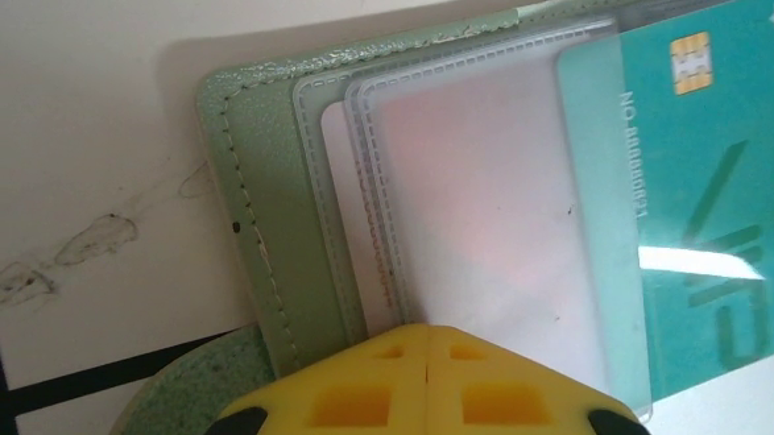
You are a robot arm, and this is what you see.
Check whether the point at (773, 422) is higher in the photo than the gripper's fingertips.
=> No.
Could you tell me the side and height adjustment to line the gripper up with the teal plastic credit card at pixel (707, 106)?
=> Right 57 millimeters, then up 36 millimeters.
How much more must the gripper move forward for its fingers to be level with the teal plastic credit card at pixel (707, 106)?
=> Approximately 31 millimeters.
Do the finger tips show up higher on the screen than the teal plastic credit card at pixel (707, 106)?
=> No.
